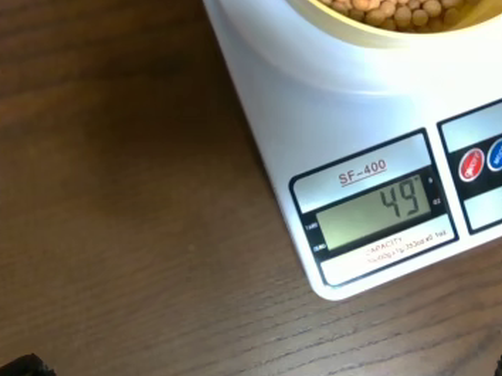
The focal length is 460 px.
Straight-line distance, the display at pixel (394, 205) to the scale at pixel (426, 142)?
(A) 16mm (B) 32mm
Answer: (B)
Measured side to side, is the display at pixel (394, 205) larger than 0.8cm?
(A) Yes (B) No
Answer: (A)
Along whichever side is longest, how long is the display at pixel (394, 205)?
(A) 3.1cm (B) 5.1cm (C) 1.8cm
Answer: (B)
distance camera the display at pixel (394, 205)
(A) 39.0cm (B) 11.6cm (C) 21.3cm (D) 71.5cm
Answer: (C)
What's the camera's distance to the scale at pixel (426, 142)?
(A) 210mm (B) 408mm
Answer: (A)
